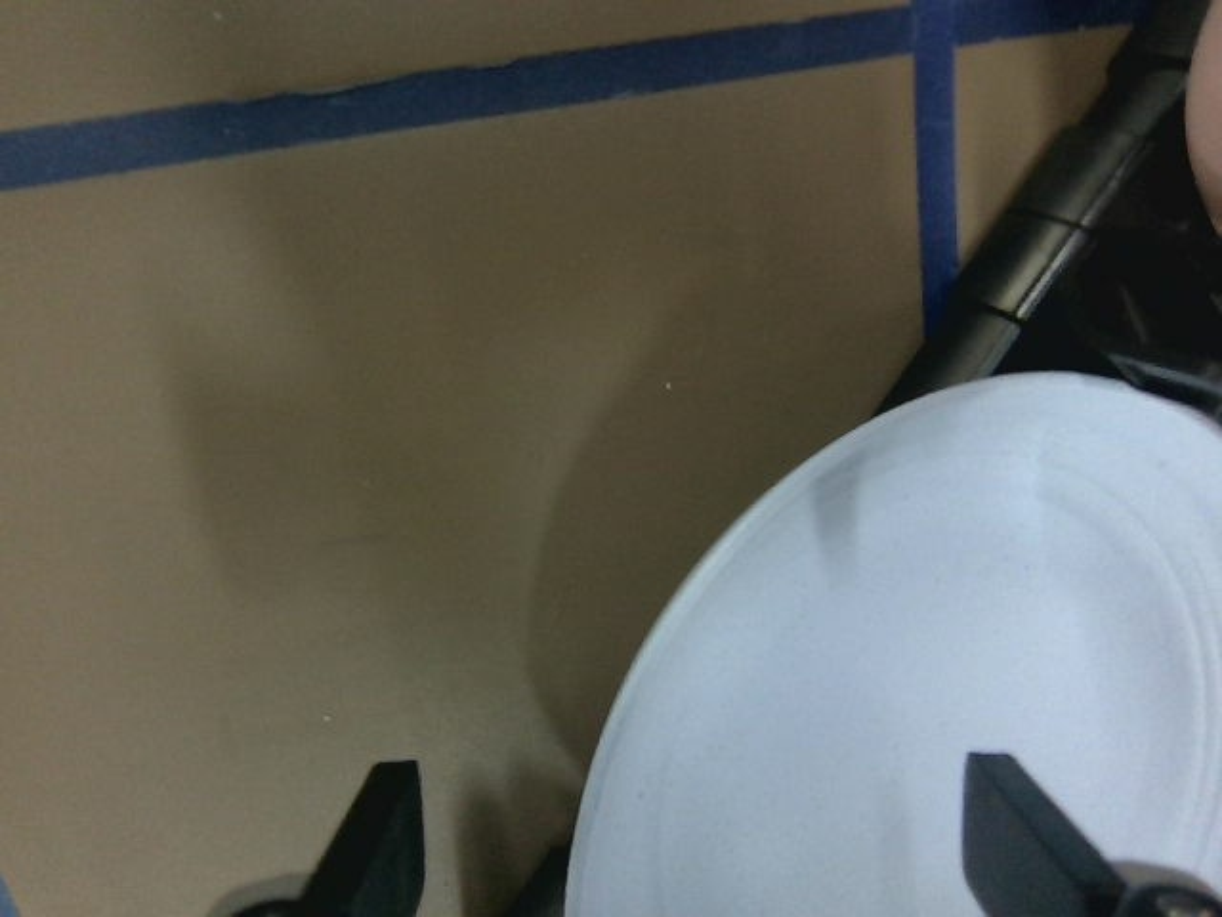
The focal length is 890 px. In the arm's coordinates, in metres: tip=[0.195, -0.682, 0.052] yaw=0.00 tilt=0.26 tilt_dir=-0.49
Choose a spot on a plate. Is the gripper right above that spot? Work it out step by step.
Plate: at (934, 648)
Where the gripper would land: (653, 720)
Error right in the picture ≈ 0.072 m
Error up in the picture ≈ 0.001 m
Picture right, in the arm's axes = (cos(yaw), sin(yaw)) = (cos(0.00), sin(0.00)) = (1.000, 0.000)
Picture up, in the arm's axes = (-sin(yaw), cos(yaw)) = (0.000, 1.000)
Move = error right × picture right + error up × picture up = 0.072 × (1.000, 0.000) + 0.001 × (0.000, 1.000) = (0.072, 0.001) m
Goal = tip + move = (0.195, -0.682) + (0.072, 0.001) = (0.267, -0.681) m
Distance to move = √(0.072² + 0.001²) = 0.072 m
Lined up (within 0.02 m)? 0.072 ≥ 0.02, so no
